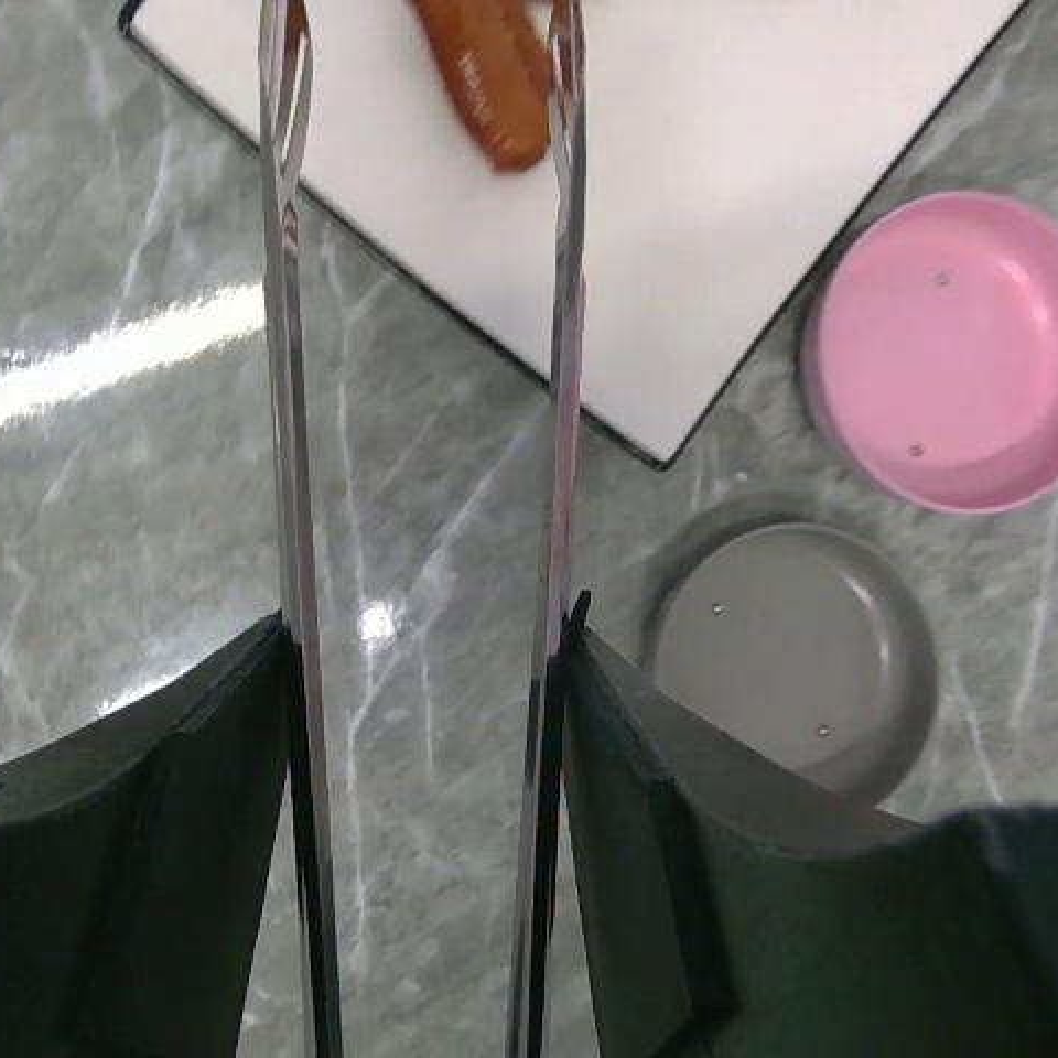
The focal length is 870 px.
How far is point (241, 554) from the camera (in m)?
0.301
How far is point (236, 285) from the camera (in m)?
0.283
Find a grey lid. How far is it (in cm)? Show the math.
Pixel: (796, 640)
Endpoints: (686, 576), (931, 716)
Apparent size = √((931 − 686)² + (716 − 576)²) = 282 px
Real size ≈ 10.4 cm
Distance from the camera = focal length × real size / apparent size = 870 × 10.4 / 282 = 32.1 cm
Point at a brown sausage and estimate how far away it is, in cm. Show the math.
Pixel: (488, 76)
Endpoints: (448, 93), (526, 61)
Apparent size = √((526 − 448)² + (93 − 61)²) = 84 px
Real size ≈ 2.5 cm
Distance from the camera = focal length × real size / apparent size = 870 × 2.5 / 84 = 25.9 cm
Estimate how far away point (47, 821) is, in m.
0.064
